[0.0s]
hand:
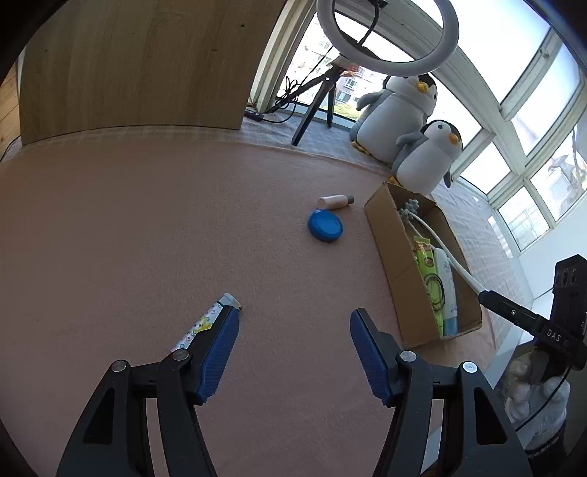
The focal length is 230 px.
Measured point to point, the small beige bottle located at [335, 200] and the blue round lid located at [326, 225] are 5.5 cm apart.
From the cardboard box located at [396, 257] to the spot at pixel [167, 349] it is 29.7 cm.
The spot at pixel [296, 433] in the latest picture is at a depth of 16.3 cm.
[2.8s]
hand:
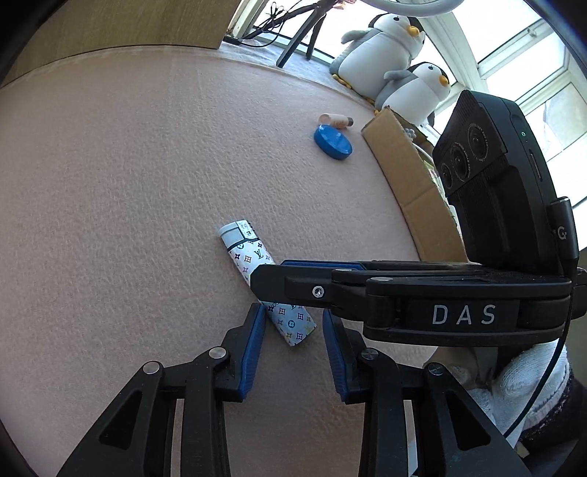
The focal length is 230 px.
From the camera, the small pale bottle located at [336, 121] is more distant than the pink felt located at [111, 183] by 14.7 cm.
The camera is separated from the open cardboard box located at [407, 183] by 26.2 cm.
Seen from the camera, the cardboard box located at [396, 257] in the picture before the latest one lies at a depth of 29.3 cm.
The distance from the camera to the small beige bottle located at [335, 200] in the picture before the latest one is 33.3 cm.
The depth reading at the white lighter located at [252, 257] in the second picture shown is 12.9 cm.
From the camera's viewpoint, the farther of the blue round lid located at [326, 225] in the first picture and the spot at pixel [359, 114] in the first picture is the spot at pixel [359, 114] in the first picture.
